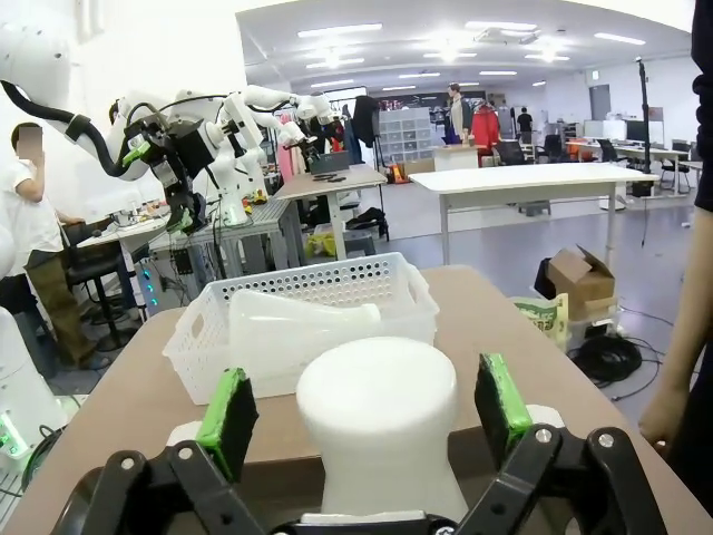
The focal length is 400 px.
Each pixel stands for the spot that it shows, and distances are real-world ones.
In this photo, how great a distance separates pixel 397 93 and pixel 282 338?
6.218 meters

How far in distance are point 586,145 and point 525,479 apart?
646.5cm

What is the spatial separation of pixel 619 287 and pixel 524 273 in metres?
0.735

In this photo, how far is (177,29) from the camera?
3458mm

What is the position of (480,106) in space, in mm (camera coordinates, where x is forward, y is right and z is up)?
(5305, 1777, 2475)

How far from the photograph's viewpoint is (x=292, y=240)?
2.597 metres

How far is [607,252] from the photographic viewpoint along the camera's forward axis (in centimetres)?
196.7

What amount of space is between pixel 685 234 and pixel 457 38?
4.028m

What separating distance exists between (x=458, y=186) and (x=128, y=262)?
75.47 inches

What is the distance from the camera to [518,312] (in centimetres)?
51.4

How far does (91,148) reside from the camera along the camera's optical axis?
53.1 cm

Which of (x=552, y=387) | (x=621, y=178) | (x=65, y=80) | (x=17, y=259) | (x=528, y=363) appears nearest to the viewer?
(x=552, y=387)

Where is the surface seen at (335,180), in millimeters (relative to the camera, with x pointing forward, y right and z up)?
(2438, -134, 602)

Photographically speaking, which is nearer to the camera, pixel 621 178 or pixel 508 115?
pixel 621 178

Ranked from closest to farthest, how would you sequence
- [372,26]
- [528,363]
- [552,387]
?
[552,387]
[528,363]
[372,26]

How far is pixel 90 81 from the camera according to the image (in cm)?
334.2

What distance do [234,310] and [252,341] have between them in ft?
0.158

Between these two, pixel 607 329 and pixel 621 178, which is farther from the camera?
pixel 607 329

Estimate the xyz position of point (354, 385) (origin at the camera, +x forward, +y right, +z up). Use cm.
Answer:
(12.0, -0.1, -3.3)

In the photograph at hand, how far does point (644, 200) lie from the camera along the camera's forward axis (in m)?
4.338

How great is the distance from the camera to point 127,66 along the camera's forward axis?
342.1 cm

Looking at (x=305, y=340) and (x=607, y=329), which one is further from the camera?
(x=607, y=329)

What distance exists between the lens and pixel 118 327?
286.2 cm
